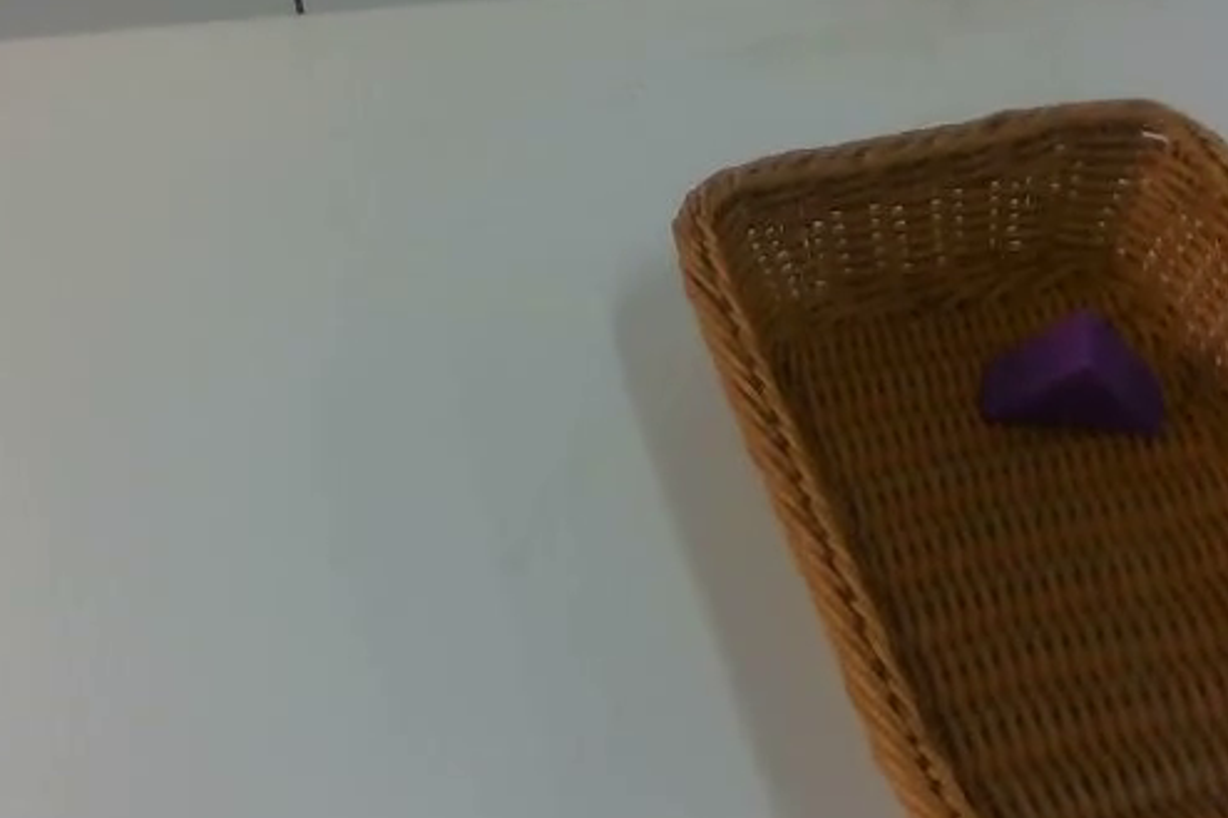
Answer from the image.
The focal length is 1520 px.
How wide does the block measure? Answer: About 0.04 meters.
The block at (1072, 376) and the basket at (804, 513): distance? Answer: About 0.13 meters.
depth of the basket Answer: About 0.45 meters.
Find the depth of the block. Answer: About 0.51 meters.
